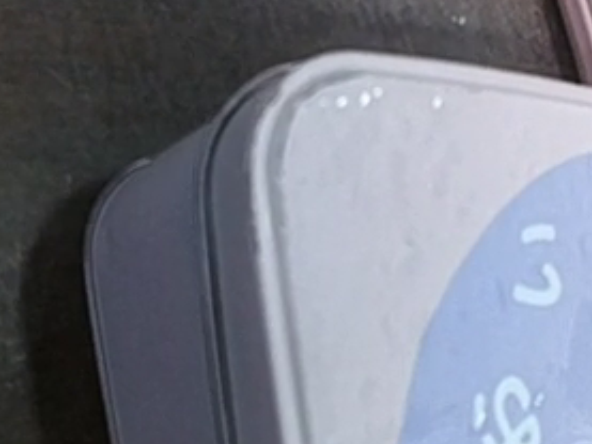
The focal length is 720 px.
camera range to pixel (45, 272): 5 inches
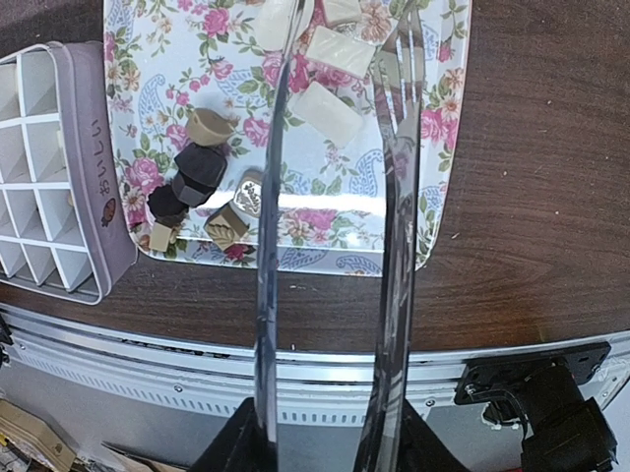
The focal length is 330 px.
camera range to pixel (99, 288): 8 inches
